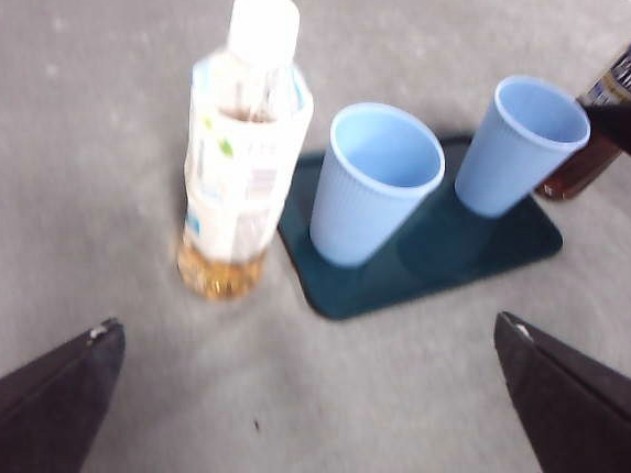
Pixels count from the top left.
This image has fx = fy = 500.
**If a function returns true when its first argument is nearer the camera, does `check(the bottle at (250, 96), the blue cup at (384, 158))` return true?
(A) no
(B) yes**
B

**In pixel coordinates, is x of the bottle at (250, 96) minus x of the blue cup positive or negative?
(A) positive
(B) negative**
B

**Taking x as the pixel column, increasing rightward, which object would argmax over x return: the bottle at (250, 96) or the blue cup?
(A) the blue cup
(B) the bottle**
A

